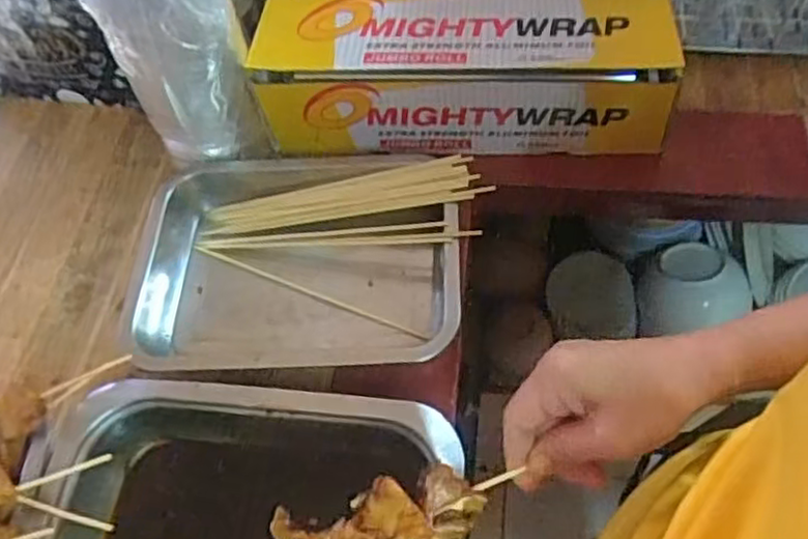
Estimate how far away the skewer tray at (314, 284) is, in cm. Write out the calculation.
Edges: (133, 274), (459, 261)
True size ≈ 27.4 cm
Apparent size = √((459 - 133)² + (274 - 261)²) = 326 px
Focal length ≈ 710 px
Distance from the camera = focal length · true size / apparent size = 710 · 27.4 / 326 = 59.7 cm
